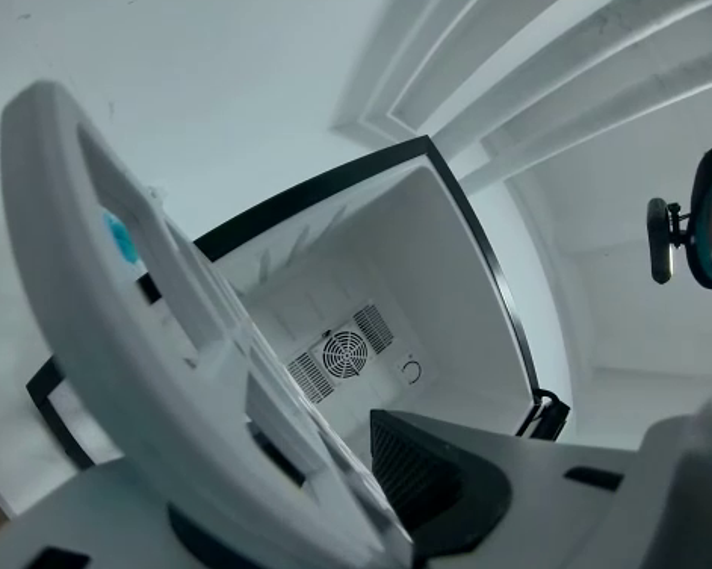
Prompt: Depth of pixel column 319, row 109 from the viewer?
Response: Roughly 0.680 m

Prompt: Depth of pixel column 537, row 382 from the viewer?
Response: Roughly 0.279 m

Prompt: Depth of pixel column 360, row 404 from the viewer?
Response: Roughly 0.387 m

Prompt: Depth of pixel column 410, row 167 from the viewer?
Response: Roughly 0.220 m

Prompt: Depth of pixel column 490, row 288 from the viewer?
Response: Roughly 0.250 m

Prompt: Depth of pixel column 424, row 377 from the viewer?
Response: Roughly 0.441 m

